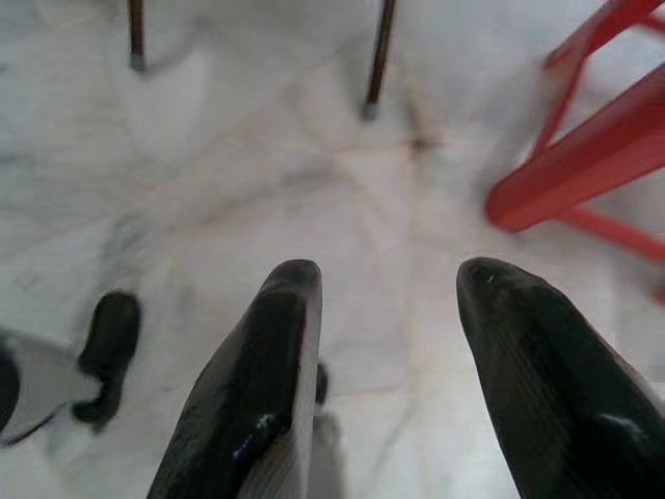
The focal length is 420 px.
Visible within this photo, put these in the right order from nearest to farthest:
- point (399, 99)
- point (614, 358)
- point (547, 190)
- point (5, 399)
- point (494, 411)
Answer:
point (614, 358)
point (494, 411)
point (5, 399)
point (547, 190)
point (399, 99)

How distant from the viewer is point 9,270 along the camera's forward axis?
69.0 cm

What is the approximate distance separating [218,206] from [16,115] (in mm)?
472

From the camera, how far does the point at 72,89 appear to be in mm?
795

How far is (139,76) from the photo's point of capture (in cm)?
78.5

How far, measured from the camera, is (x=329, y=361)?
0.644 meters

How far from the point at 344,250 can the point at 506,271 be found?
0.582 metres

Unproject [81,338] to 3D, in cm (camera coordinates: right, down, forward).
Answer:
(-40.2, 15.2, 66.6)

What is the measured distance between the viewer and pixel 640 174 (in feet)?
1.456

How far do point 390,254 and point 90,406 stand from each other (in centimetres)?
48.4

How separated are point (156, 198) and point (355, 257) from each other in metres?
0.346

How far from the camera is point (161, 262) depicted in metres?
0.675

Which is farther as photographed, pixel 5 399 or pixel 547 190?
pixel 547 190

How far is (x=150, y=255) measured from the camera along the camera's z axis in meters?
0.678

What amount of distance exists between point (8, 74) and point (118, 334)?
0.604 m

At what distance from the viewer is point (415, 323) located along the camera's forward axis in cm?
64.7

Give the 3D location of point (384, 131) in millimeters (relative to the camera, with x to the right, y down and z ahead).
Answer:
(88, -188, 705)

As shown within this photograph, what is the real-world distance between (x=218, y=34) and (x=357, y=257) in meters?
0.533

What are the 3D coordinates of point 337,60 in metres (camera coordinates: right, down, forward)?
(0.008, -0.339, 0.776)

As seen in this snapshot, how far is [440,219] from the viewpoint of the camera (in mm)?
673

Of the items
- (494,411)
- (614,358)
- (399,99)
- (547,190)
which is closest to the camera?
(614,358)

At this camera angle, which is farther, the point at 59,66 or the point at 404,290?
the point at 59,66
